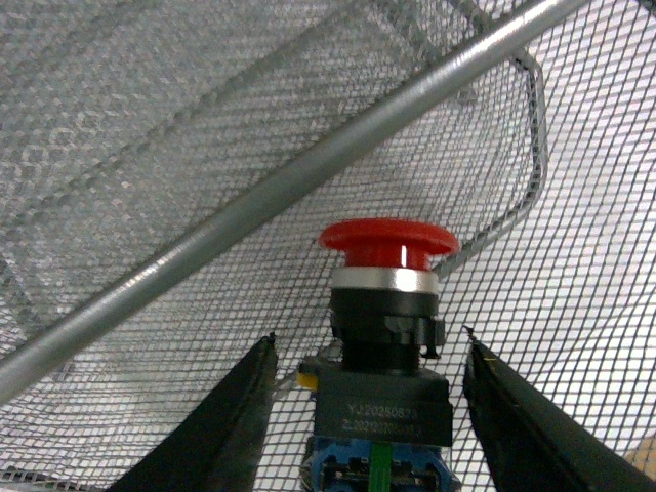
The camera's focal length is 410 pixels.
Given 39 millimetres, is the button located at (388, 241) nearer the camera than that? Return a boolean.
False
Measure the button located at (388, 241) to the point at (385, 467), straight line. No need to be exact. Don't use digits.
Forty-seven millimetres.
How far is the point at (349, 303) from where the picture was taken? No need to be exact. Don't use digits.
Ninety millimetres.
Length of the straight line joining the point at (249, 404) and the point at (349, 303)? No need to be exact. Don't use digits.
Twenty-nine millimetres.
